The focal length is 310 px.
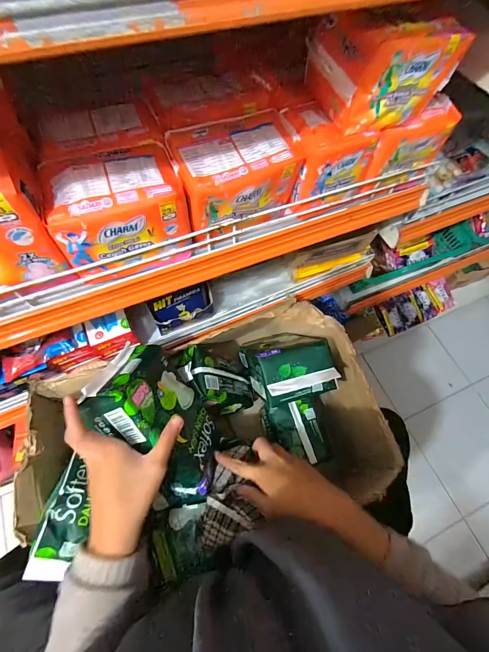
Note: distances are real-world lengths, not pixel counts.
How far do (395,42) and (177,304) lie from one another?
0.397 metres

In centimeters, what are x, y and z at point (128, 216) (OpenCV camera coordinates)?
(-10.7, -10.1, 27.7)

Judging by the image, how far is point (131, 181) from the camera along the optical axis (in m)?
0.274

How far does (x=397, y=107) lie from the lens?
0.313 meters

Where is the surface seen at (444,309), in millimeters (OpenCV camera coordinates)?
(694, -60, 1075)

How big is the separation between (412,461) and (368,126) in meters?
1.052

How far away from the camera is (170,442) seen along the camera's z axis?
0.339 m

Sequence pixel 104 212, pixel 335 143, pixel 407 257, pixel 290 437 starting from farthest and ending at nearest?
pixel 407 257 → pixel 290 437 → pixel 335 143 → pixel 104 212

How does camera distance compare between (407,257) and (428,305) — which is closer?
(407,257)

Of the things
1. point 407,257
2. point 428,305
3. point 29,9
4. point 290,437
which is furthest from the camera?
point 428,305

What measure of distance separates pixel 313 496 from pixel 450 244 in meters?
0.710

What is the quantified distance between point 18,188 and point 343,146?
30.5 centimetres

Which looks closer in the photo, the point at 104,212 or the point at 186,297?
the point at 104,212

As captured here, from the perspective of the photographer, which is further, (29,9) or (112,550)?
(112,550)

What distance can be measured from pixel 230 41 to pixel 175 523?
1.965 feet

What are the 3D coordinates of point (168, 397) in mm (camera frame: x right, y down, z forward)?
(-96, 90, 386)

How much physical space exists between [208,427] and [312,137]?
0.382m

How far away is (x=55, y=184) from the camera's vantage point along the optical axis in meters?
0.271

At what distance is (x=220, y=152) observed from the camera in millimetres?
307

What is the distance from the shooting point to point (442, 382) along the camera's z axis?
114.3 centimetres

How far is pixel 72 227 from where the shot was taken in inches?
10.43

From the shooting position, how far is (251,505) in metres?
0.378

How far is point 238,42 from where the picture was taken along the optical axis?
36.4cm
